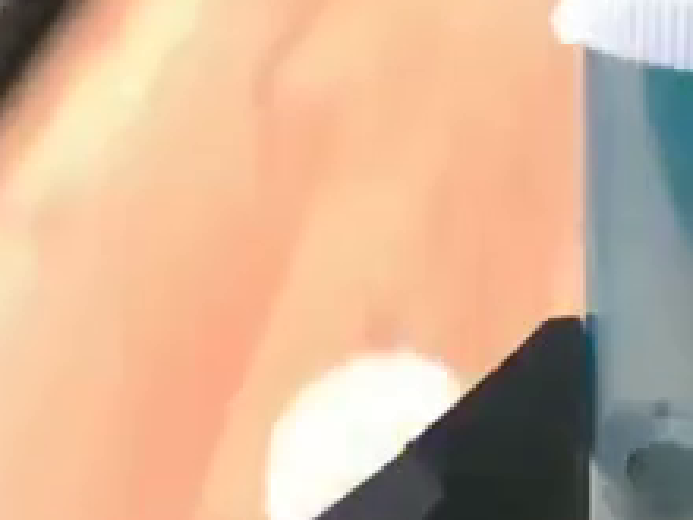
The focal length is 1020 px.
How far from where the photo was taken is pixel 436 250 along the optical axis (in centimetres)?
34.1

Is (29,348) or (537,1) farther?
(537,1)

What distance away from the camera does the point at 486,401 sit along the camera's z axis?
86 mm

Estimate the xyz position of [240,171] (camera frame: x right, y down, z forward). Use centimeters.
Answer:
(-3.6, -3.3, 39.9)

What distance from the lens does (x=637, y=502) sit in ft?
0.339

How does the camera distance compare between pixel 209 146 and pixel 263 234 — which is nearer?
pixel 263 234

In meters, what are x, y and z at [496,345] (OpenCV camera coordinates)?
(0.045, 0.026, 0.308)

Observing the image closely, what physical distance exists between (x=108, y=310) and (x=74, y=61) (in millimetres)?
156

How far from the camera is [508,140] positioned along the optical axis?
362 millimetres

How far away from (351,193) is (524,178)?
6.3cm

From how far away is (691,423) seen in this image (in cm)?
9.6

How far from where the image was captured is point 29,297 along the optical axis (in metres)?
0.392

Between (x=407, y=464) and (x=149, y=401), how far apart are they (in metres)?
0.275

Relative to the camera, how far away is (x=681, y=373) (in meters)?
0.094

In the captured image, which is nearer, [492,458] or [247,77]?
[492,458]

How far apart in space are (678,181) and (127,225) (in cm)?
33.3

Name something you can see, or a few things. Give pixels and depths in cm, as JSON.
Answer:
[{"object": "pale blue medicine bottle", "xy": [691, 247], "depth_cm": 8.7}]

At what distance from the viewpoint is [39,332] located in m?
0.379
